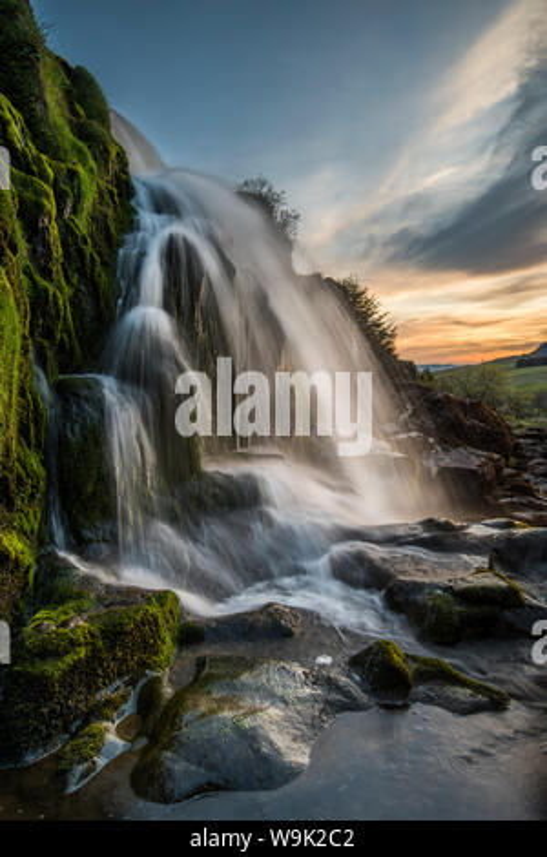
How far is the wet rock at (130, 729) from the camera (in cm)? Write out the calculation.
Opposite edges: (117, 736), (138, 717)
Actual size ≈ 23.1 cm
Size in the image = √((138 − 117)² + (736 − 717)²) = 28 px
Focal length ≈ 410 px
Distance from the camera = focal length × actual size / size in the image = 410 × 23.1 / 28 = 338.2 cm
